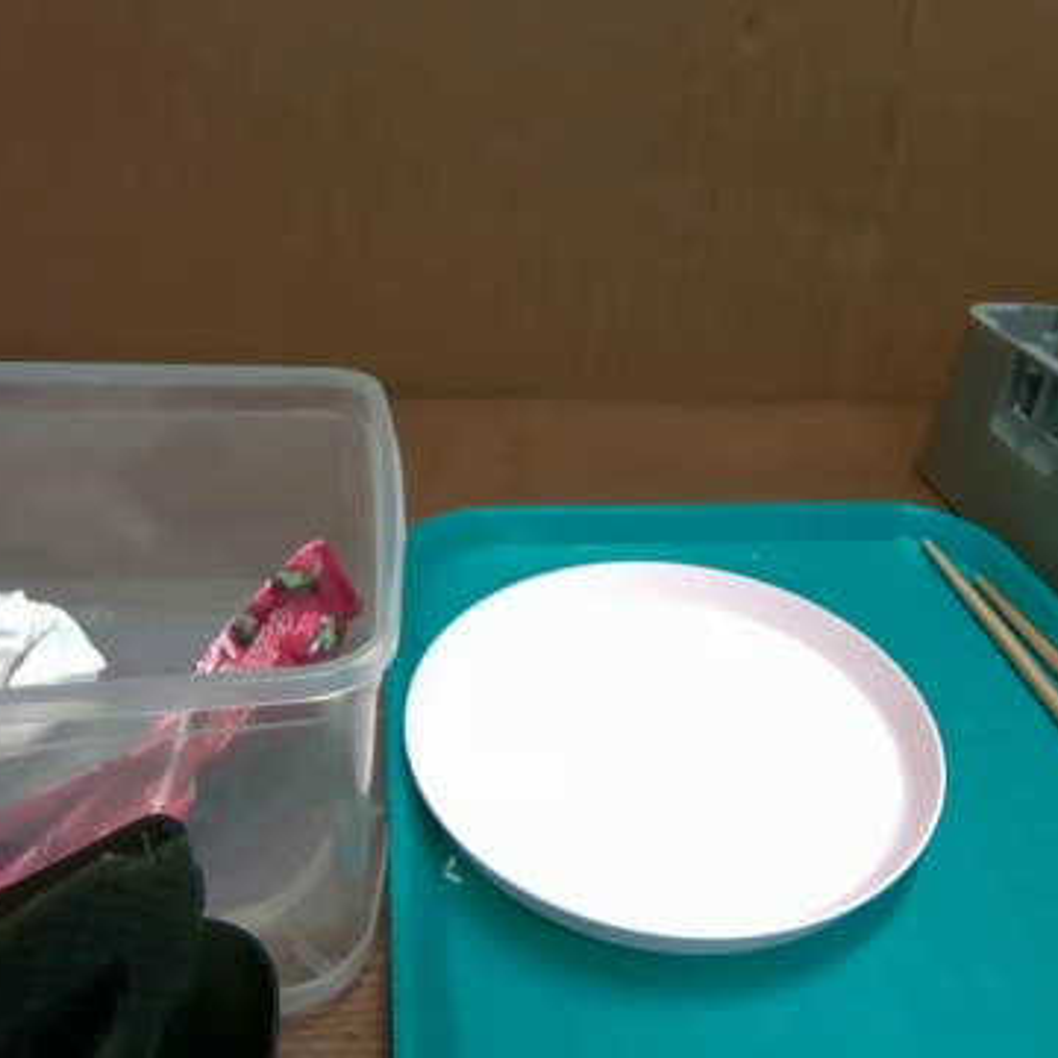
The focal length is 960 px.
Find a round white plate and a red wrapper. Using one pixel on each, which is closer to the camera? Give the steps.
Round white plate: at (674, 736), depth ≈ 34.7 cm
Red wrapper: at (283, 633), depth ≈ 29.1 cm
Comparison: 29.1 < 34.7
Closer to the camera: red wrapper
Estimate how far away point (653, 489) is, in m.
0.528
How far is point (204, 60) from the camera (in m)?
0.488
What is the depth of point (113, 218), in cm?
51.8
